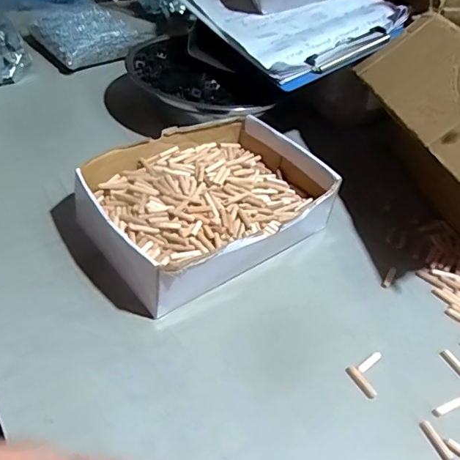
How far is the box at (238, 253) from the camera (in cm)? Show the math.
Edge pixels: (110, 265), (315, 156)
Real size ≈ 25.1 cm
Apparent size = √((315 − 110)² + (265 − 156)²) = 232 px
Focal length ≈ 480 px
Depth = focal length × real size ÷ apparent size = 480 × 25.1 ÷ 232 = 51.9 cm
